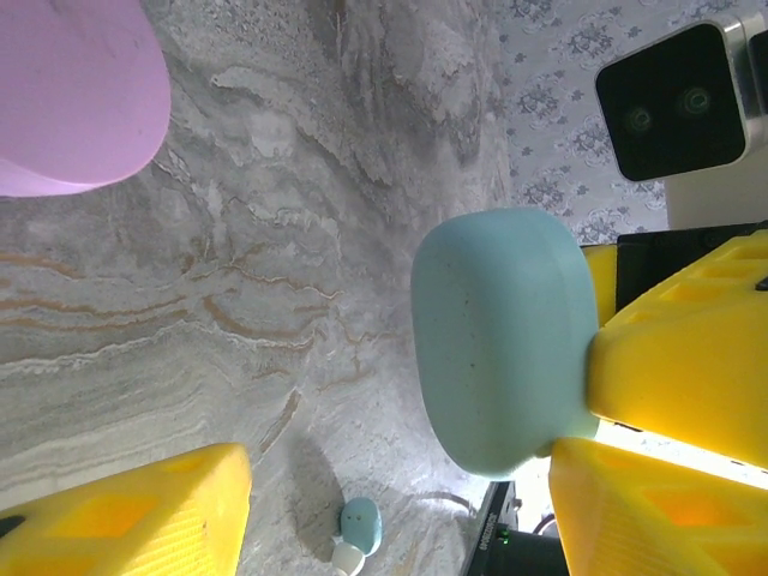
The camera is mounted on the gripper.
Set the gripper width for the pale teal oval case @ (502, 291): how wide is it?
about 3.8 cm
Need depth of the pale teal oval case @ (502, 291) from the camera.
about 8.8 cm
